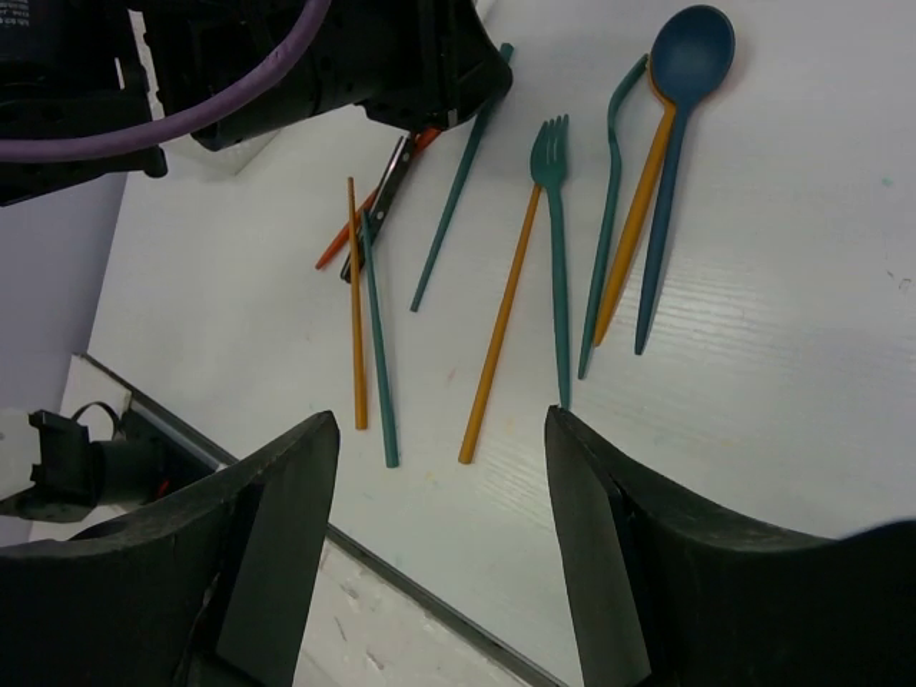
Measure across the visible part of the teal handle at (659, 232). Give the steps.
True span ≈ 12.8 cm
Endpoints: (638, 354), (681, 107)
Span in pixels = √((681 − 638)² + (354 − 107)²) = 251 px
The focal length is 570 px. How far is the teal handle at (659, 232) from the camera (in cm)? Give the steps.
Distance = focal length × true span ÷ span in pixels = 570 × 12.8 ÷ 251 = 29.1 cm
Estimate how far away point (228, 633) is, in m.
0.079
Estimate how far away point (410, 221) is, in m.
0.408
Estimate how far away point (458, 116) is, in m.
0.324
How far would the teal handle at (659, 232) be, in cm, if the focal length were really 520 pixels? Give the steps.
Distance = focal length × true span ÷ span in pixels = 520 × 12.8 ÷ 251 = 26.5 cm
